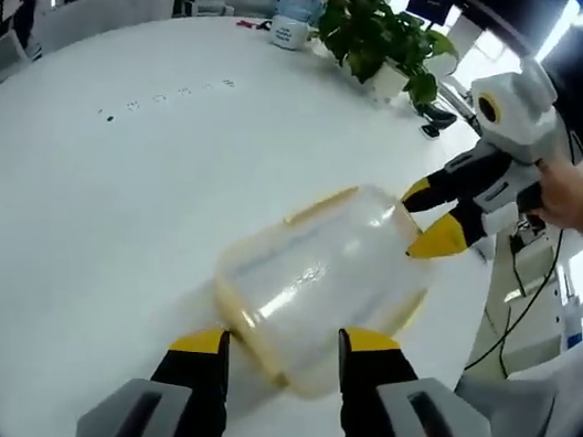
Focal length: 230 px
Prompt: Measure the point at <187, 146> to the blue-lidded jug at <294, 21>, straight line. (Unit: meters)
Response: 0.524

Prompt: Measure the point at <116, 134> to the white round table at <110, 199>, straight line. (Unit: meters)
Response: 0.102

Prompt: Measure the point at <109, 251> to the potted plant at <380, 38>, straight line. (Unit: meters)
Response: 0.576

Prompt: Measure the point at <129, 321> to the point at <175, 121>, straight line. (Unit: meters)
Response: 0.240

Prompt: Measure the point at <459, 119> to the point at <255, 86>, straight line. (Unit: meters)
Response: 1.293

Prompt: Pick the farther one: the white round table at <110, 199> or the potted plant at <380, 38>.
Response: potted plant

